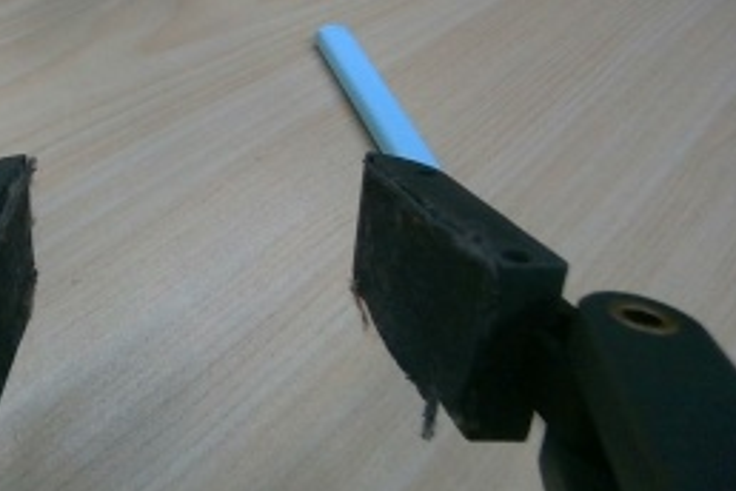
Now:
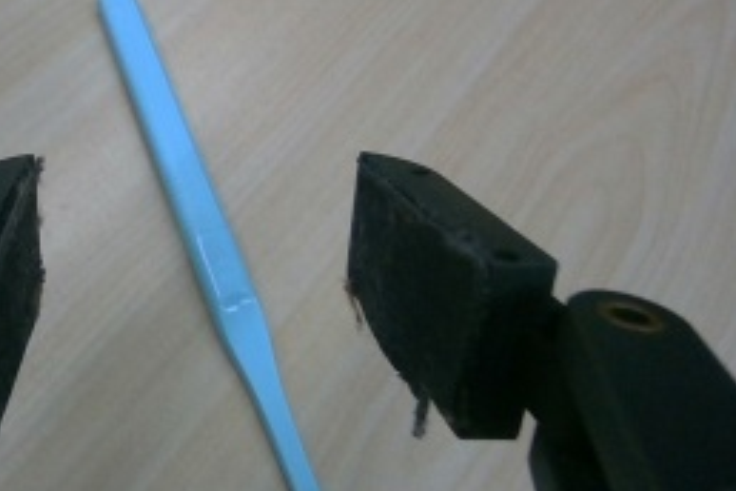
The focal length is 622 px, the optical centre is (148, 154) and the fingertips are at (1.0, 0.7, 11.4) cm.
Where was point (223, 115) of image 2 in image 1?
[444, 137]
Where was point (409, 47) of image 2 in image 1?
[614, 112]
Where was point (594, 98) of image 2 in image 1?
out of view
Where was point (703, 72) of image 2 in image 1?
out of view
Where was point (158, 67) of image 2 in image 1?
[384, 87]
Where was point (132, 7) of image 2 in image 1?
[352, 41]
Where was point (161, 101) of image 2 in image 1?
[388, 112]
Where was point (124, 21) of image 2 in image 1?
[345, 50]
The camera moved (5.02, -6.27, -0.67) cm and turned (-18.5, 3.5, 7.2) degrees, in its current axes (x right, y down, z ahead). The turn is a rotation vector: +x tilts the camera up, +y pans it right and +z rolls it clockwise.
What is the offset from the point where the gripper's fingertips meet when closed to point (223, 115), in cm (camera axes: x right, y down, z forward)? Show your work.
Match in image 1: (444, 137)
Lens distortion: small
Without the rotation = (444, 137) rotated by (18.5, -3.5, -7.2) degrees = (400, -107)
Disparity in y = -107 − 115 = -222 px
Pixels from centre = -107 − 154 = -261 px
Depth = (focal length × move down − pixels from centre × move ahead) / disparity = (622 × (-6.27) − (-261) × (-0.67)) / (-222) = (-3899.94 − 174.87) / (-222) = -4074.81 / (-222) = 18.4 cm
Right of the camera = (x − centre x) × depth / focal length = (223 − 148) × 18.4 / 622 = 2.2 cm
Down from the camera = (y − centre y) × depth / focal length = (115 − 154) × 18.4 / 622 = -1.2 cm
Offset = (right, down, depth) − fingertips = (2.2, -1.2, 18.4) − (1.0, 0.7, 11.4) = (1.2, -1.9, 7.0) cm
If I closed now, would that point be between the fingertips? no
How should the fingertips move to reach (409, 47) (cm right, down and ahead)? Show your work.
Match in image 1: (614, 112)
Lens distortion: small
Without the rotation = (614, 112) rotated by (18.5, -3.5, -7.2) degrees = (574, -156)
Disparity in y = -156 − 47 = -203 px
Pixels from centre = -156 − 154 = -310 px
Depth = (focal length × move down − pixels from centre × move ahead) / disparity = (622 × (-6.27) − (-310) × (-0.67)) / (-203) = (-3899.94 − 207.7) / (-203) = -4107.64 / (-203) = 20.2 cm
Right of the camera = (x − centre x) × depth / focal length = (409 − 148) × 20.2 / 622 = 8.5 cm
Down from the camera = (y − centre y) × depth / focal length = (47 − 154) × 20.2 / 622 = -3.5 cm
Offset = (right, down, depth) − fingertips = (8.5, -3.5, 20.2) − (1.0, 0.7, 11.4) = (7.5, -4.2, 8.8) cm
If I closed now, would that point be between the fingertips? no
